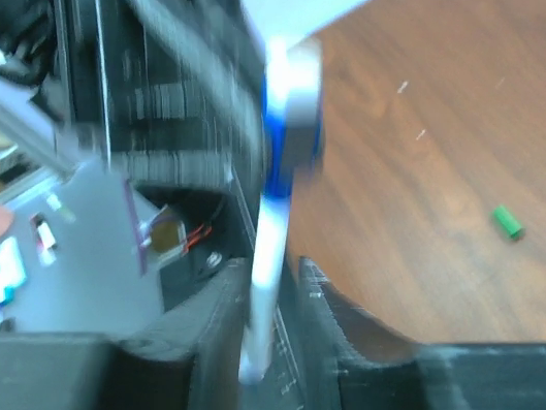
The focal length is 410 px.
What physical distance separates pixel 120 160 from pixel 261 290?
0.247 feet

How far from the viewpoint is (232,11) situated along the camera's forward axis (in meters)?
0.16

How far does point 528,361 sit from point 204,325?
0.213ft

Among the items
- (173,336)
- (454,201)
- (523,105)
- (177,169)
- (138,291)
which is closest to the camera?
(173,336)

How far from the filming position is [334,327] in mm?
85

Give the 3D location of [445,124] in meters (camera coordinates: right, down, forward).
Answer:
(0.196, -0.091, 0.461)

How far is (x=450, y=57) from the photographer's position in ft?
1.69

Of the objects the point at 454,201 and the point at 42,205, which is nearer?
the point at 454,201

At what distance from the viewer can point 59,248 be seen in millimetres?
634

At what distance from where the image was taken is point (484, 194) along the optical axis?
394mm

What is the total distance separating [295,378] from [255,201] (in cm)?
22.3

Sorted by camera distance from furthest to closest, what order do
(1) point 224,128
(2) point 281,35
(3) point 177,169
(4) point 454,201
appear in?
1. (2) point 281,35
2. (4) point 454,201
3. (3) point 177,169
4. (1) point 224,128

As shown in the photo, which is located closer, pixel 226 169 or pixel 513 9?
pixel 226 169

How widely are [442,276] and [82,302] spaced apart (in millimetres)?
455

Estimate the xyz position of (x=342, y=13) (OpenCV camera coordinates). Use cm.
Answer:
(11.4, -31.6, 67.8)

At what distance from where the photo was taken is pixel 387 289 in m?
0.38

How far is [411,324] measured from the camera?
13.98 inches

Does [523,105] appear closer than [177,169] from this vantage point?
No

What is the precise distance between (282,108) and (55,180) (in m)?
0.76

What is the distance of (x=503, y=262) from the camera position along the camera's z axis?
35.1 centimetres

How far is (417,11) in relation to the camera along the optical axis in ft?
1.95

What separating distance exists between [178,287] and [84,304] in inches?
6.06

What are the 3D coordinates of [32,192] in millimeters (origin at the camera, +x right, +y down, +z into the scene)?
(-458, -23, 769)
